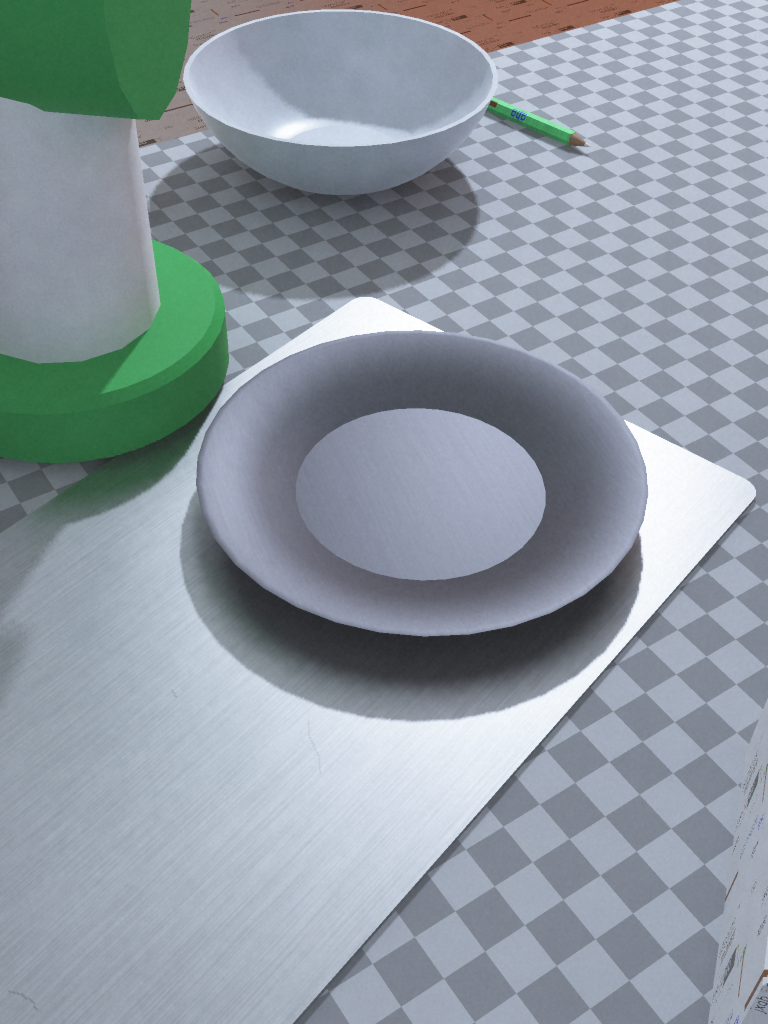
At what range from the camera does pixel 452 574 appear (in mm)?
465

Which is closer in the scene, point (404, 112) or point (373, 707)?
point (373, 707)

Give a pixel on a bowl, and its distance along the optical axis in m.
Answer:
(340, 96), 0.748 m

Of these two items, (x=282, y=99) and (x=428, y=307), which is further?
(x=282, y=99)

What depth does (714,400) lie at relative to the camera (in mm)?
557

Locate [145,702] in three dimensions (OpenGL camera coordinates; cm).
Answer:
(-8.6, -6.8, -42.4)

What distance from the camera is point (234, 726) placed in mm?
417

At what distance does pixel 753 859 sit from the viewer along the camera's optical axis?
0.338 metres

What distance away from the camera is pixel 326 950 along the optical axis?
1.178ft

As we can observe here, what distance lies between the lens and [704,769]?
0.411 meters

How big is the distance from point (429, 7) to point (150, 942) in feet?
9.838

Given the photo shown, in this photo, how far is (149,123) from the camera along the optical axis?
252.2cm

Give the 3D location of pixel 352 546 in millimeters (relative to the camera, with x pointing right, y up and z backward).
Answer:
(-13, -14, -475)

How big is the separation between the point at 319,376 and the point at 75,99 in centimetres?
16.7

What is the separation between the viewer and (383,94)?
0.745 m

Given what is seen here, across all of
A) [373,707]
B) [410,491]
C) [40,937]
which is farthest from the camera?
[410,491]

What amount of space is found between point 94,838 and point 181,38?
30.6 cm

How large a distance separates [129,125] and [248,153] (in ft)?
0.582
